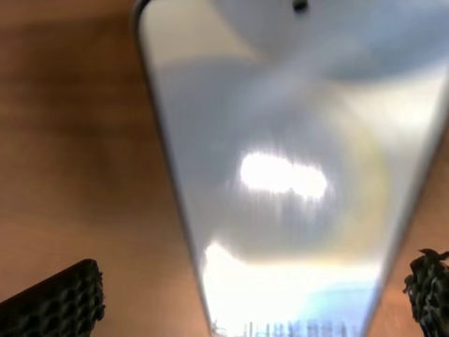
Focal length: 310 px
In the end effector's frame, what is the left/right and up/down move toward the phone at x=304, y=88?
right 0.6 inches; up 2.2 inches

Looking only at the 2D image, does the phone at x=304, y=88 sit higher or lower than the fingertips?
higher

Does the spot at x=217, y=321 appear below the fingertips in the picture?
yes

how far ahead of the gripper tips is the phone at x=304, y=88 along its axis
approx. 0.6 inches

